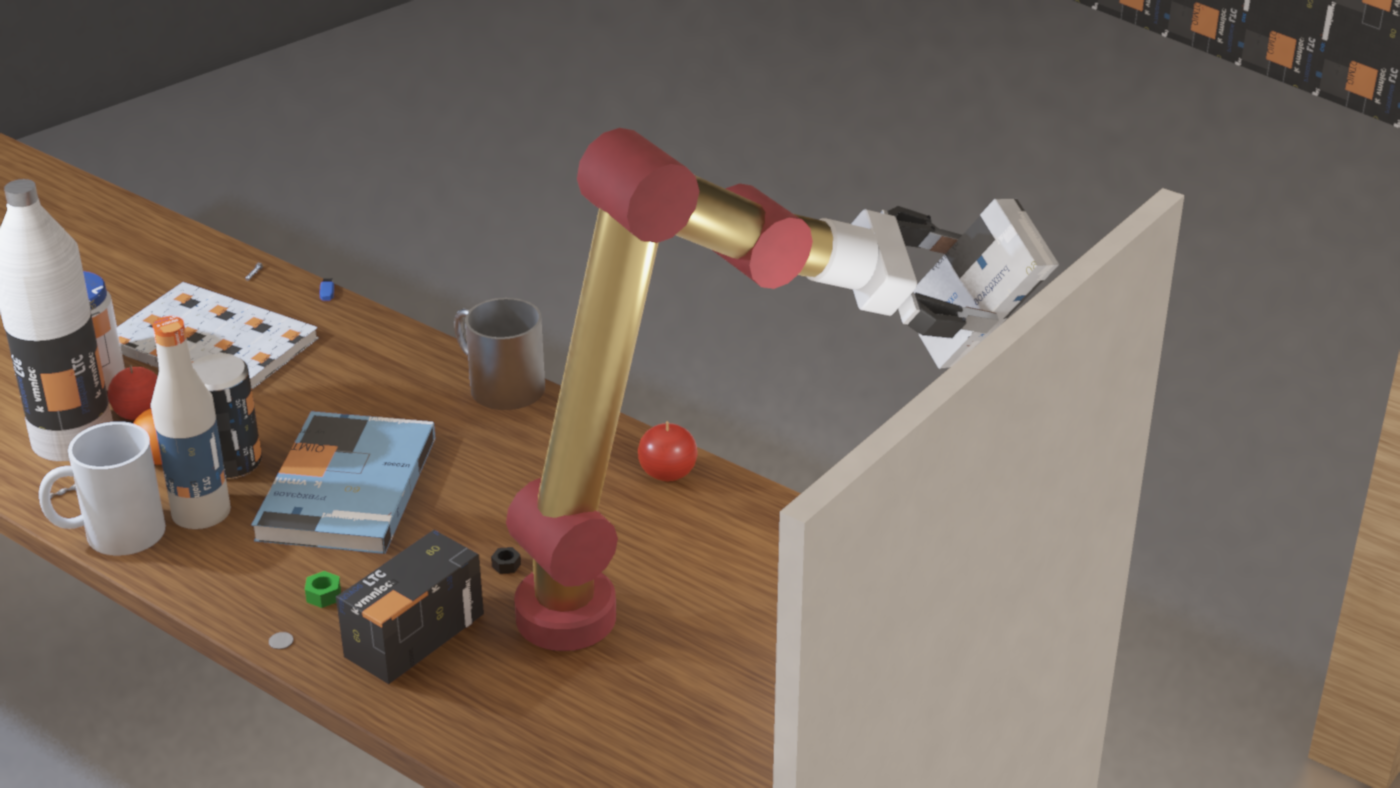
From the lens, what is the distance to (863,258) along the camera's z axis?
205.2 cm

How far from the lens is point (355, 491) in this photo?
2178mm

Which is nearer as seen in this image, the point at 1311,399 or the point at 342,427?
the point at 342,427

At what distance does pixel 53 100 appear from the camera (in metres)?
4.64

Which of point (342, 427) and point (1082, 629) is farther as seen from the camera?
point (342, 427)

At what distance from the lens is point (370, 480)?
2.19m

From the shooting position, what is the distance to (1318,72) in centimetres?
475.4

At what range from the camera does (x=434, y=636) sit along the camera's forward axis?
6.558 ft

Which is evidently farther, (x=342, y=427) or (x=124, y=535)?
(x=342, y=427)

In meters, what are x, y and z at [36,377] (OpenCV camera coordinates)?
(-0.692, -0.017, 2.197)

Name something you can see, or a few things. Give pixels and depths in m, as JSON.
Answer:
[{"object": "mug", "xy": [111, 489], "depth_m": 2.080}, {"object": "plug", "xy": [327, 289], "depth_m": 2.523}]

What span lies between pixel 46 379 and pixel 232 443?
0.20 m

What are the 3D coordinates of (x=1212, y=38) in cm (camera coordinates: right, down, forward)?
(120.1, -83.3, 493.7)

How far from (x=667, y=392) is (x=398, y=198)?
913 millimetres

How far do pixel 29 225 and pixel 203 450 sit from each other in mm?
287

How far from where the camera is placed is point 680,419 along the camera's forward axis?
3751mm

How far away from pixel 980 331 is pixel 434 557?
593 millimetres

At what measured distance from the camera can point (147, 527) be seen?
2.13 m
